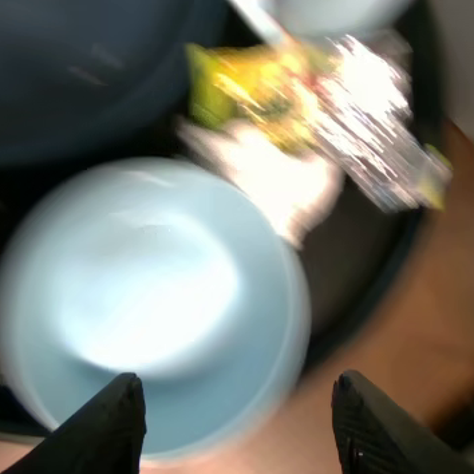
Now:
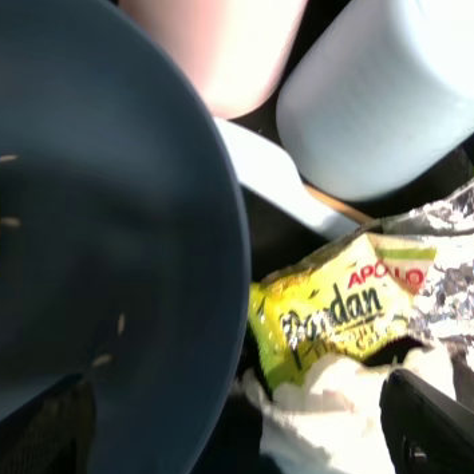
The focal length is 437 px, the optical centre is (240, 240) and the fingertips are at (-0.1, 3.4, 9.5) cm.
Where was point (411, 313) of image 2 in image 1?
[316, 125]
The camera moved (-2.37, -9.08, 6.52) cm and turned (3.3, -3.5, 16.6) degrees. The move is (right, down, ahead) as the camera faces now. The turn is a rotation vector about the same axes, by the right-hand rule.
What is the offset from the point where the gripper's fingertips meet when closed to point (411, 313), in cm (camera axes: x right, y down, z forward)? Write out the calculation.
Match in image 1: (316, 125)
Lens distortion: small
Without the rotation = (316, 125) rotated by (-3.3, 3.5, -16.6) degrees = (310, 130)
Parallax in y = 130 - 313 = -183 px
Pixels from centre = 130 - 240 = -110 px
Depth = (focal length * move down - pixels from centre * move ahead) / parallax = (437 * (-9.08) - (-110) * 6.52) / (-183) = (-3967.96 - (-717.2)) / (-183) = -3250.76 / (-183) = 17.8 cm
Right of the camera = (x - centre x) * depth / focal length = (411 - 240) * 17.8 / 437 = 7.0 cm
Down from the camera = (y - centre y) * depth / focal length = (313 - 240) * 17.8 / 437 = 3.0 cm
Offset = (right, down, depth) - fingertips = (7.0, 3.0, 17.8) - (-0.1, 3.4, 9.5) = (7.1, -0.4, 8.3) cm
Between the fingers? no
